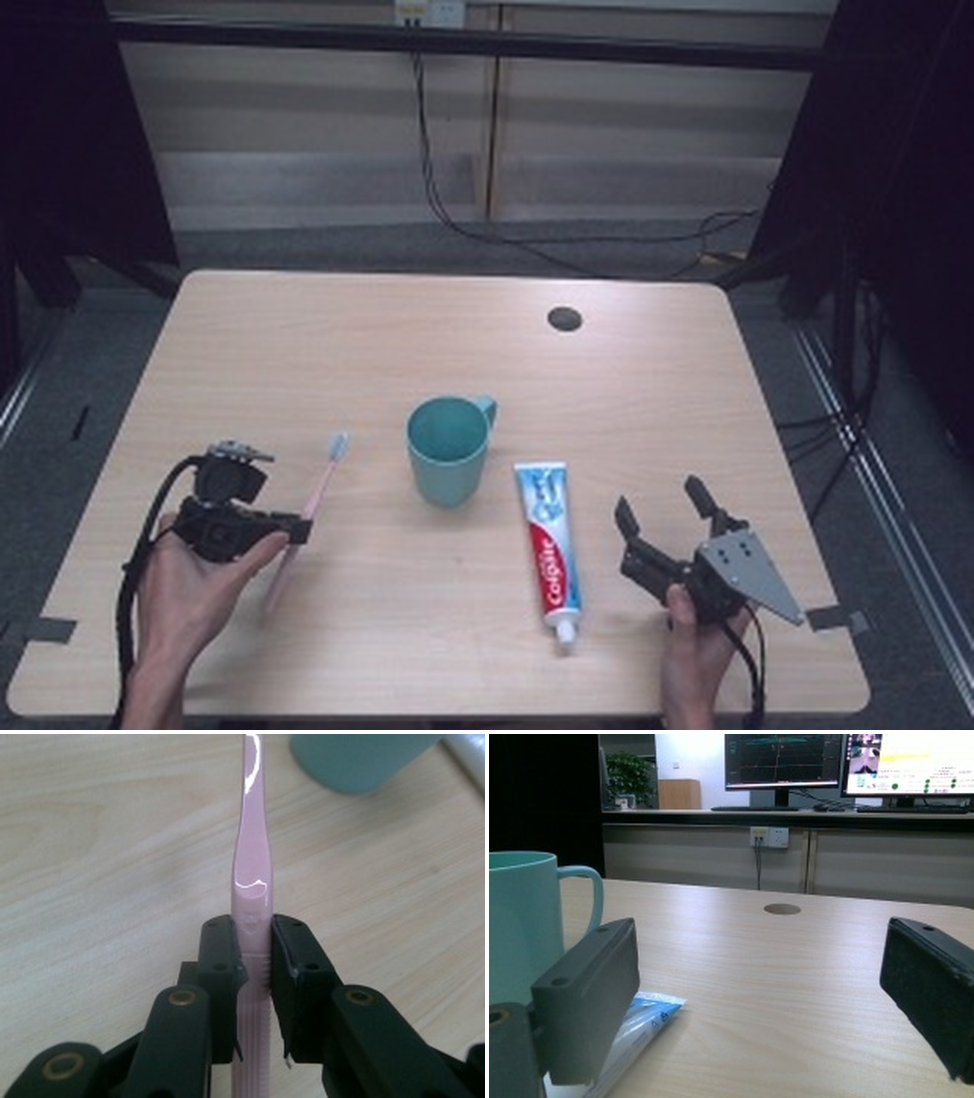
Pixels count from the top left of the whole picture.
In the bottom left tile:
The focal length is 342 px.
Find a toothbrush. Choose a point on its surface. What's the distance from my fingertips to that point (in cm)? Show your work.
Where the fingertips would meet: pixel (248, 945), depth ≈ 11.4 cm
Toothbrush: pixel (250, 850), depth ≈ 9.7 cm
Forward = object depth − fingertip depth = 9.7 − 11.4 = -1.7 cm
Right of the fingertips ≈ -0.1 cm
Down from the fingertips ≈ -2.8 cm
Total distance = √(forward² + right² + down²) = √((-1.7)² + (-0.1)² + (-2.8)²) = 3.3 cm
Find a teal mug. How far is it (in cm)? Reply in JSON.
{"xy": [358, 758], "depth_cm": 17.7}
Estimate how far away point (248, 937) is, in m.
0.098
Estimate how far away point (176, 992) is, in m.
0.072
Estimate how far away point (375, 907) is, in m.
0.189
